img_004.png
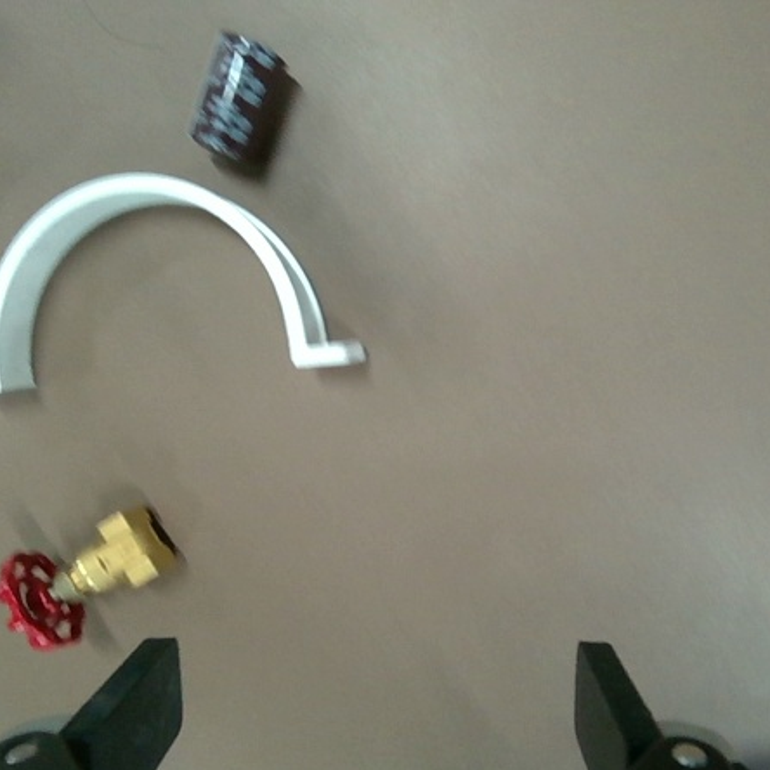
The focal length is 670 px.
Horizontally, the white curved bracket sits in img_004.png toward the left.
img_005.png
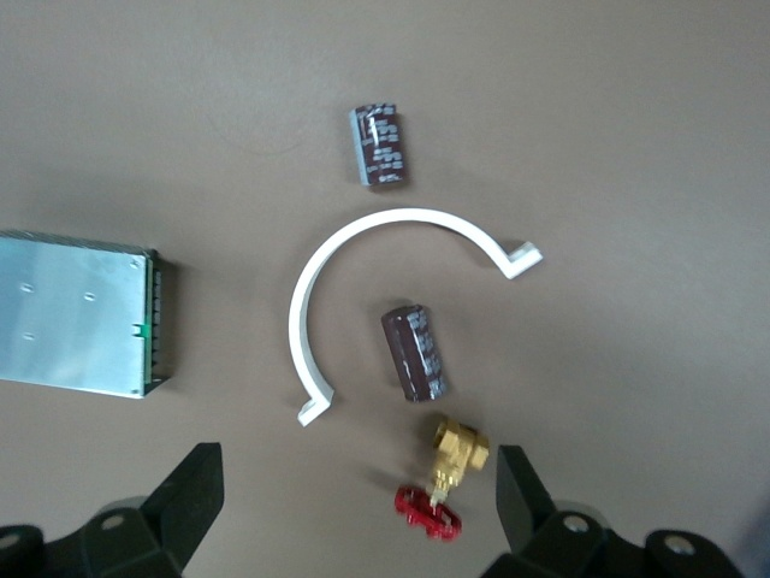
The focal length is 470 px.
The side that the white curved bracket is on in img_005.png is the right.
